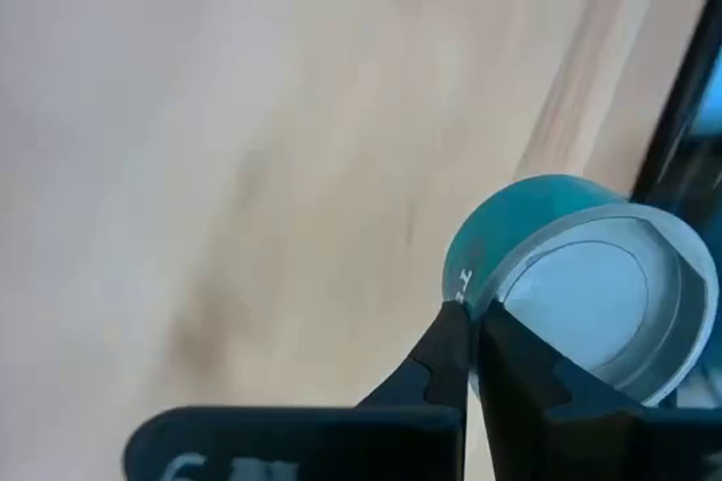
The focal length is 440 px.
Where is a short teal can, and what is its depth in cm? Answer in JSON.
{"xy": [592, 265], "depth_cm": 12.3}
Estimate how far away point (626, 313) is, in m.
0.130
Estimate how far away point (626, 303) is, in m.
0.129
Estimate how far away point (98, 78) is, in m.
0.190
